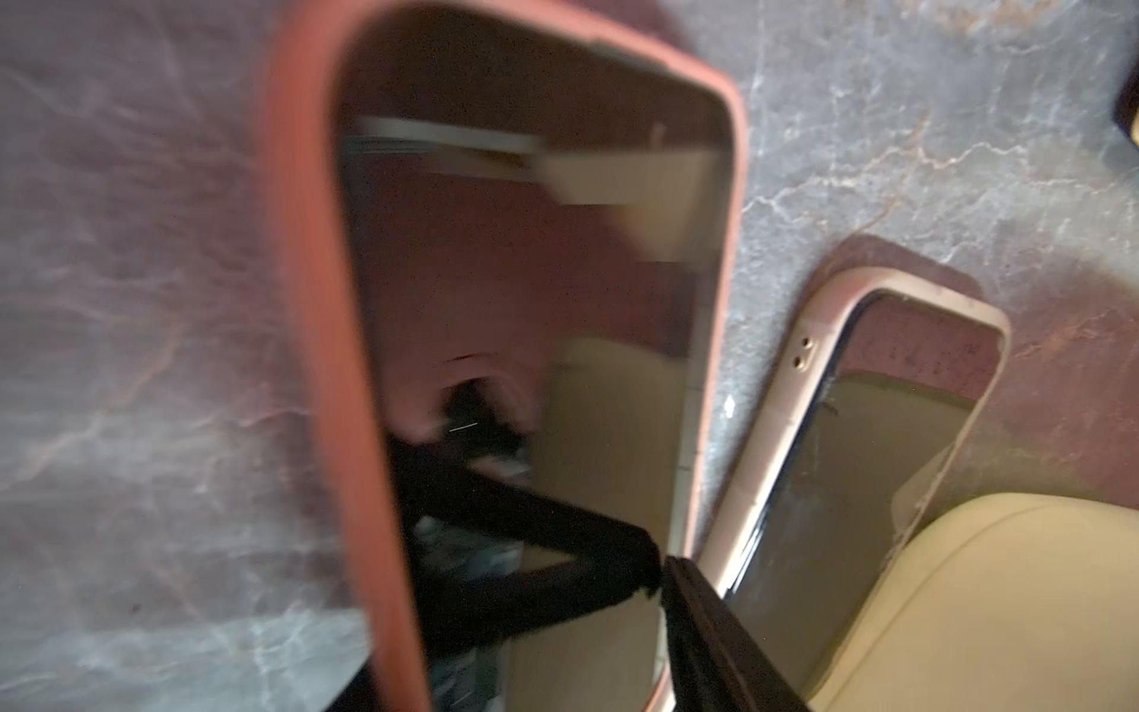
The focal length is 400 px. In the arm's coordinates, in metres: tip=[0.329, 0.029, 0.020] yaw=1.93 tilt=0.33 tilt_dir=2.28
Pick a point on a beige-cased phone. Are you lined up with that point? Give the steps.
Beige-cased phone: at (862, 463)
Going straight down, the gripper lands at: (556, 550)
Error right in the picture ≈ 0.089 m
Error up in the picture ≈ 0.012 m
Picture right, in the arm's axes = (cos(yaw), sin(yaw)) = (cos(1.93), sin(1.93)) = (-0.352, 0.936)
Picture up, in the arm's axes = (-sin(yaw), cos(yaw)) = (-0.936, -0.352)
Move = error right * picture right + error up * picture up = 0.089 * (-0.352, 0.936) + 0.012 * (-0.936, -0.352) = (-0.043, 0.079) m
Target = tip + move = (0.329, 0.029) + (-0.043, 0.079) = (0.286, 0.108) m
Length of the move = sqrt((-0.043)^2 + 0.079^2) = 0.090 m
Lined up (within 0.02 m)? 0.090 >= 0.02, so no
